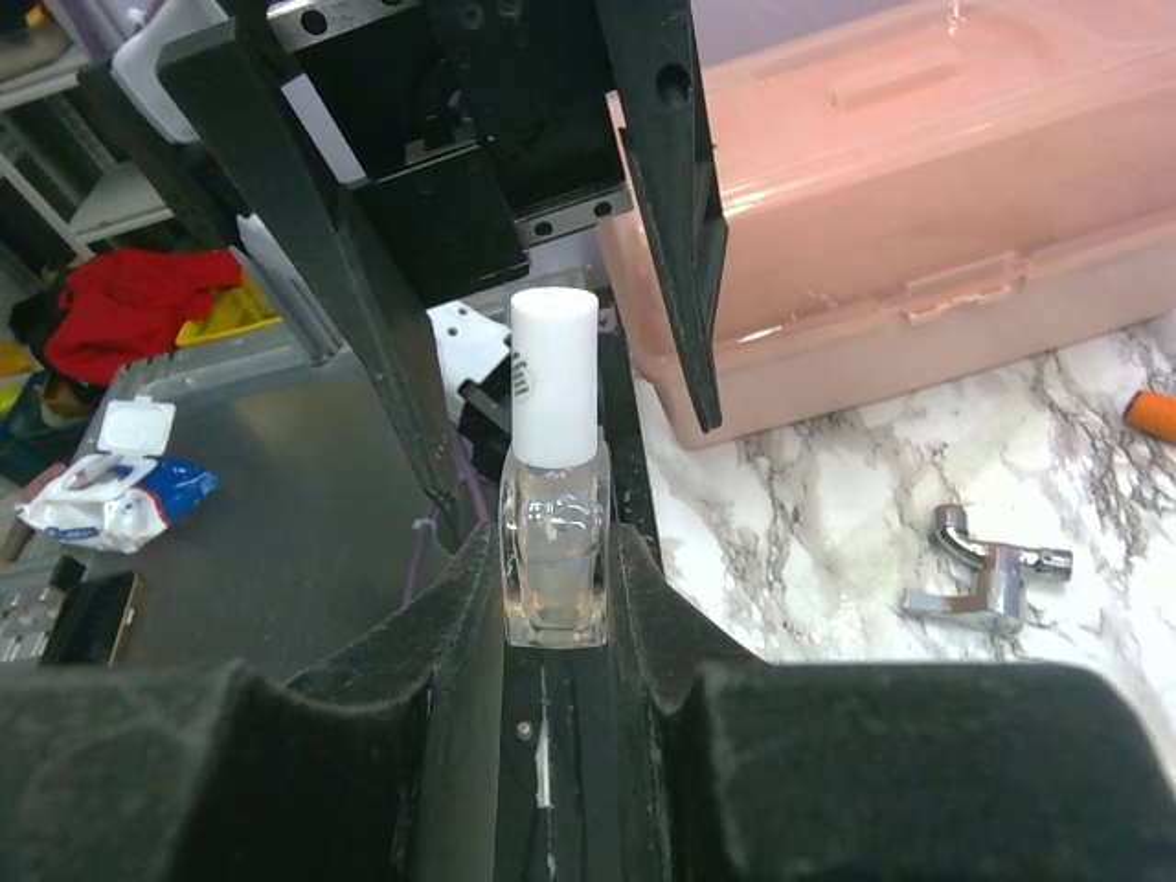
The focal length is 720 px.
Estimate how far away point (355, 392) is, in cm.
73.3
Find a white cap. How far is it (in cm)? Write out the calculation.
Position in the image: (554, 320)
Edge pixels: (554, 287), (554, 467)
Apparent size = 467 − 287 = 180 px
Actual size ≈ 3.2 cm
Distance from the camera = focal length × actual size / apparent size = 720 × 3.2 / 180 = 12.8 cm
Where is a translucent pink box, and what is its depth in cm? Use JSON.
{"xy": [949, 188], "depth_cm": 42.8}
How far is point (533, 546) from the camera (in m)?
0.129
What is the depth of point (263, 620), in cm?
58.1
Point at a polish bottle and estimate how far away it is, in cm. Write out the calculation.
Position in the image: (557, 476)
Edge pixels: (504, 468), (609, 468)
Apparent size = 609 − 504 = 105 px
Actual size ≈ 2.0 cm
Distance from the camera = focal length × actual size / apparent size = 720 × 2.0 / 105 = 13.7 cm
